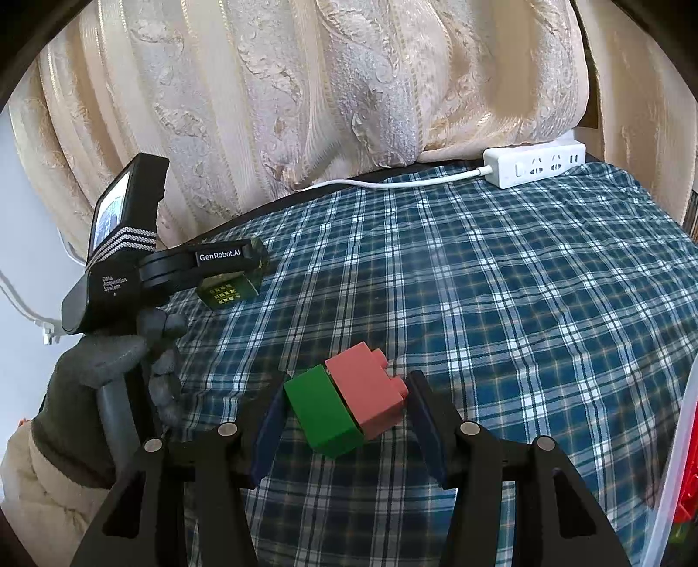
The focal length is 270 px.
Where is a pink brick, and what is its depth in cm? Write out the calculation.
Location: (371, 391)
Edge pixels: (345, 402), (390, 376)
Size in the image = √((390 − 345)² + (402 − 376)²) = 52 px
Real size ≈ 2.0 cm
Depth = focal length × real size ÷ size in the image = 270 × 2.0 ÷ 52 = 10.4 cm
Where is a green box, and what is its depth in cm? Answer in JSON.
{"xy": [231, 288], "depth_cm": 24.4}
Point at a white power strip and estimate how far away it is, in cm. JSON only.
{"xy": [535, 168], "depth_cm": 24.2}
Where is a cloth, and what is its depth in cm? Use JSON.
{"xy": [502, 305], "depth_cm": 16.0}
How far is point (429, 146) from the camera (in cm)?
31.0
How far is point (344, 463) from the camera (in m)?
0.13
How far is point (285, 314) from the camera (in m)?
0.22
